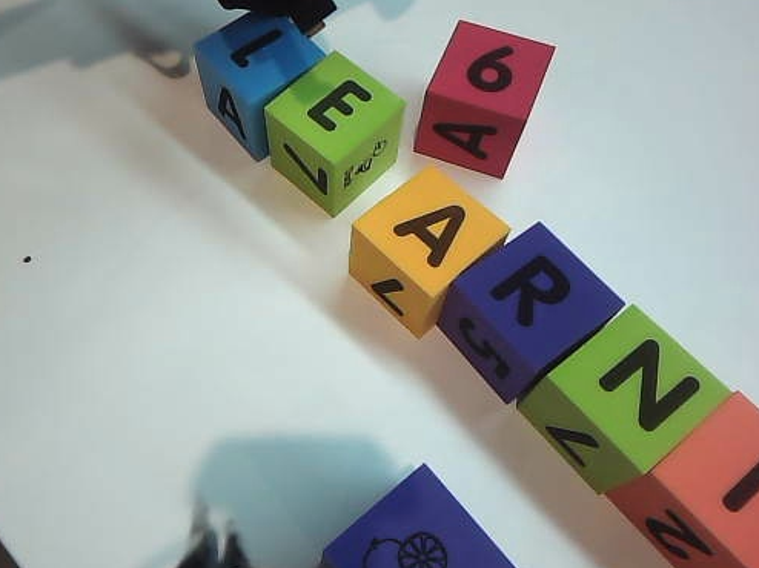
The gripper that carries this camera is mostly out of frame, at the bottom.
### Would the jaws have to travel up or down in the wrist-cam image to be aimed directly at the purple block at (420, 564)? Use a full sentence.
In the gripper's camera frame, the direction toward the purple block at (420, 564) is down.

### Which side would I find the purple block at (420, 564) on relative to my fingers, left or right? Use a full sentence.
In this image, the purple block at (420, 564) sits on the gripper's right.

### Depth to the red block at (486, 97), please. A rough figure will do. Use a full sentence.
The camera sees the red block at (486, 97) at a depth of 34cm.

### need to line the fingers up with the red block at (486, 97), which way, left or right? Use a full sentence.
Relative to the end effector, the red block at (486, 97) falls on the right.

